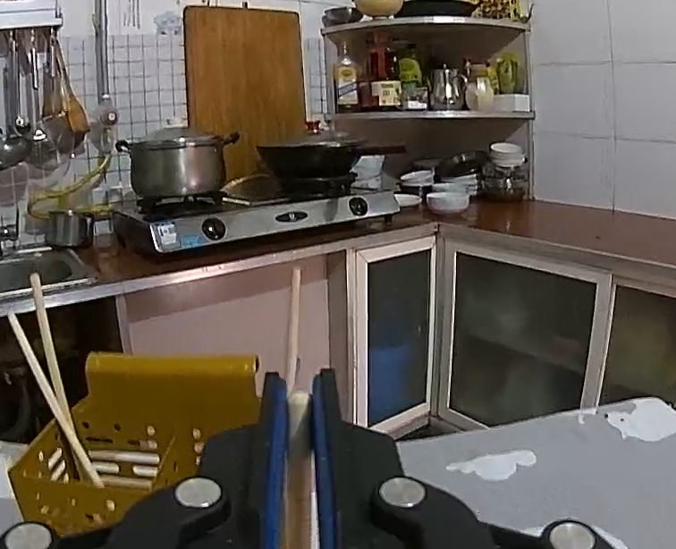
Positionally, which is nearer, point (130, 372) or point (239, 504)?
point (239, 504)

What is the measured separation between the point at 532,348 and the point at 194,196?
3.151ft

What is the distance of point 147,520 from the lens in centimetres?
7.4

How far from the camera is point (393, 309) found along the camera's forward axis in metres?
1.530

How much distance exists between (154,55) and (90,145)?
1.123ft

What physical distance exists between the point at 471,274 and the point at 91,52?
1.270 metres

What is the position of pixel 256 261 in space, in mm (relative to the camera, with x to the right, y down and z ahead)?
(-180, -28, 1210)

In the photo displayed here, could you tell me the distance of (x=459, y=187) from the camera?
5.942 feet

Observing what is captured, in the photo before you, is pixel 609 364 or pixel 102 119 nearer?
pixel 609 364

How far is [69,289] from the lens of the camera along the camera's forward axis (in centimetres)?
98.7

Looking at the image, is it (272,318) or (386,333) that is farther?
(386,333)

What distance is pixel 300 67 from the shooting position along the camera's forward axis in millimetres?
1820

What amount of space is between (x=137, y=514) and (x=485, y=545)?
52 mm

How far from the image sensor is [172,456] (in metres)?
0.313

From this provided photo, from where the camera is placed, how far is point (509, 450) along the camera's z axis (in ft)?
1.524

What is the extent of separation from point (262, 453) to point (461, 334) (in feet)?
5.131

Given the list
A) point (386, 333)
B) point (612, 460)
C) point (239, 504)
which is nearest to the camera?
point (239, 504)

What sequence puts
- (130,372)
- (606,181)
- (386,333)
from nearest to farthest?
(130,372), (386,333), (606,181)

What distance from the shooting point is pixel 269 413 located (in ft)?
0.343

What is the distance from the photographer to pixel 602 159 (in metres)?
1.667

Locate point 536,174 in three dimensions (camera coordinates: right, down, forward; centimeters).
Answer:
(72.6, -35.2, 188.9)

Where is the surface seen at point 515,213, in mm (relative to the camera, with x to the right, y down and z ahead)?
(554, -185, 1649)

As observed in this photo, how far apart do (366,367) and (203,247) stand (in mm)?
564
